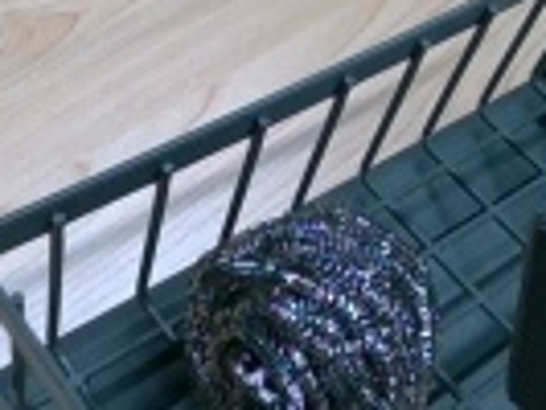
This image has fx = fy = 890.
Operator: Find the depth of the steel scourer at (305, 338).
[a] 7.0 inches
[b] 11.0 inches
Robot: a
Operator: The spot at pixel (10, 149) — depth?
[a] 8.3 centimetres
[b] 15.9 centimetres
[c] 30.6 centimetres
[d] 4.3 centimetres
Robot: c
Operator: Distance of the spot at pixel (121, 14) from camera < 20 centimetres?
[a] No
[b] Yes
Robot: a
